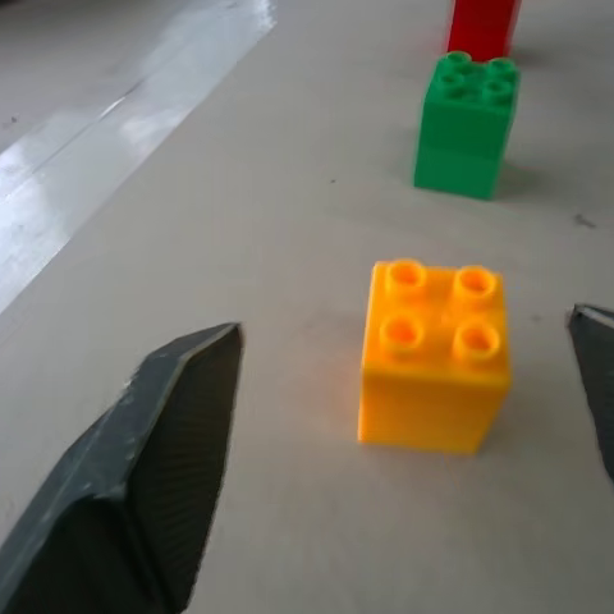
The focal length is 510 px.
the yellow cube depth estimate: 10.7 cm
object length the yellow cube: 4.6 cm
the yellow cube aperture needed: 3.0 cm
